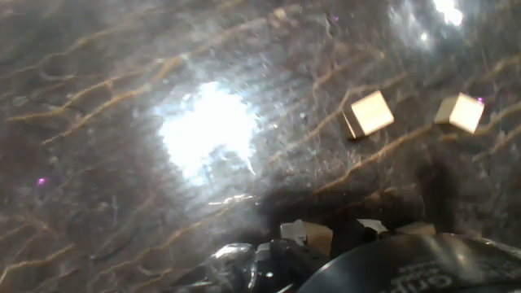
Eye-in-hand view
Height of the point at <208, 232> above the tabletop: 0 mm
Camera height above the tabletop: 236 mm
